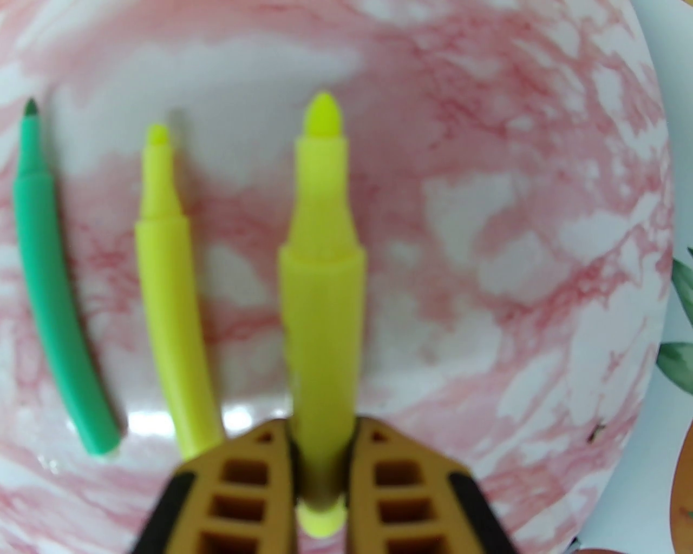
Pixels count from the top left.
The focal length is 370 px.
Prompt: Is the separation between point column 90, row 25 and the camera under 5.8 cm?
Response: no

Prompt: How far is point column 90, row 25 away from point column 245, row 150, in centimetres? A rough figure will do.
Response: I'd say 8 cm.

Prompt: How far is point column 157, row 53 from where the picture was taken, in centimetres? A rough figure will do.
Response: Looks like 9 cm.

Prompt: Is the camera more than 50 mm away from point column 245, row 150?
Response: yes

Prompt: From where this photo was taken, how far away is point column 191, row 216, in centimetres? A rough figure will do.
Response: I'd estimate 10 cm.

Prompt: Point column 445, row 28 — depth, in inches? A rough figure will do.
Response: I'd say 4 in.

